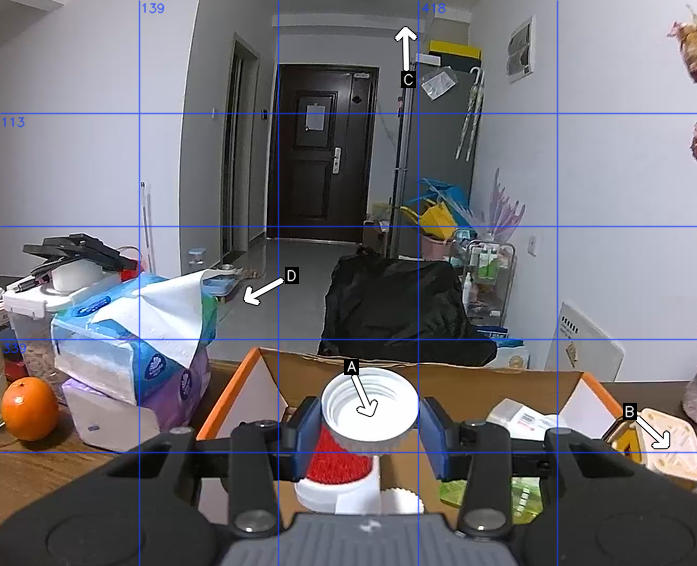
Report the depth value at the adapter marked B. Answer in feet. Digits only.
0.4
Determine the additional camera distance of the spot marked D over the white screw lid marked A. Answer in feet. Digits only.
8.5
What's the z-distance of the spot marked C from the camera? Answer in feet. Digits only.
12.1
